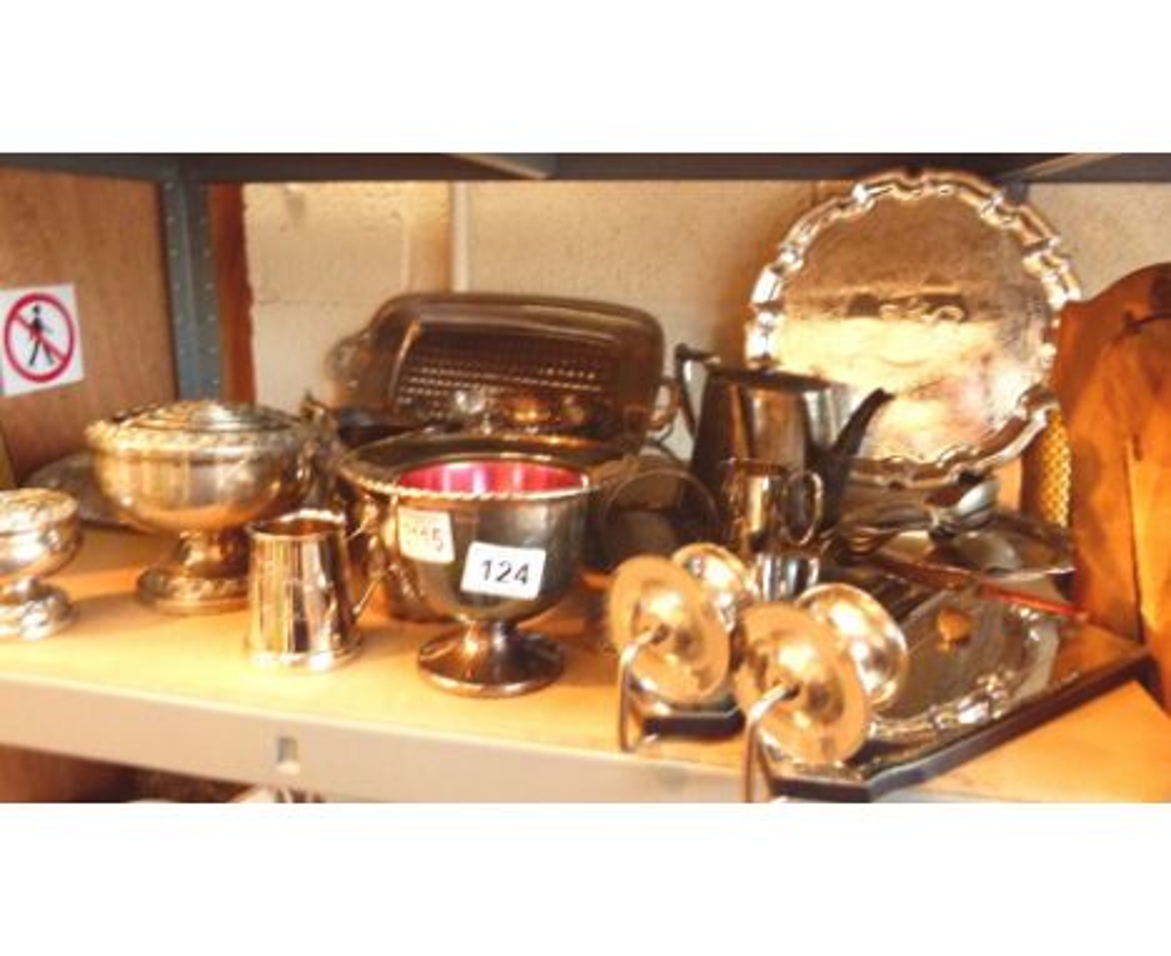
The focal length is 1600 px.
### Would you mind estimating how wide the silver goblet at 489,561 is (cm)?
approx. 14.3 centimeters

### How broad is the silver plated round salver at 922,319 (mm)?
approx. 250 millimeters

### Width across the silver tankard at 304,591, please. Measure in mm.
approx. 99 millimeters

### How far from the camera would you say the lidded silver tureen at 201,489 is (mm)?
approx. 1061 millimeters

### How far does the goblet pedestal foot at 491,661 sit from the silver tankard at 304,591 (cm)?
approx. 12.7 centimeters

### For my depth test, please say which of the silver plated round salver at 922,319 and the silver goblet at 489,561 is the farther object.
the silver plated round salver

